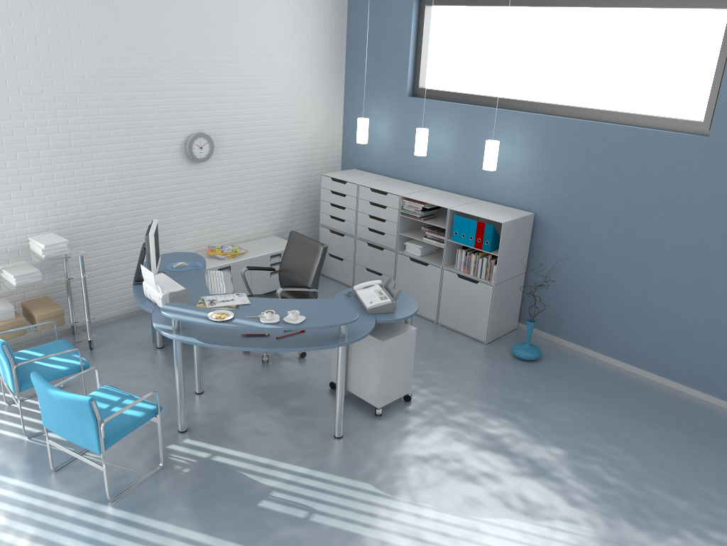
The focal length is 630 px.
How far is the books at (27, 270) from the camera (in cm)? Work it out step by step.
Opposite edges: (9, 271), (40, 271)
Real size ≈ 23.8 cm
Size in the image = 40 - 9 = 31 px
Distance from the camera = focal length × real size / size in the image = 630 × 23.8 / 31 = 483.7 cm
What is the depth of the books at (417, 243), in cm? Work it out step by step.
Opposite edges: (405, 245), (433, 245)
Real size ≈ 28.0 cm
Size in the image = 433 - 405 = 28 px
Distance from the camera = focal length × real size / size in the image = 630 × 28.0 / 28 = 630.0 cm
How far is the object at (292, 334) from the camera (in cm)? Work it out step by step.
Opposite edges: (276, 338), (305, 330)
Real size ≈ 19.1 cm
Size in the image = √((305 - 276)² + (338 - 330)²) = 30 px
Distance from the camera = focal length × real size / size in the image = 630 × 19.1 / 30 = 401.1 cm
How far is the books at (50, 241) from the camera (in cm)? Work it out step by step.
Opposite edges: (30, 242), (65, 238)
Real size ≈ 27.9 cm
Size in the image = √((65 - 30)² + (242 - 238)²) = 35 px
Distance from the camera = focal length × real size / size in the image = 630 × 27.9 / 35 = 502.2 cm
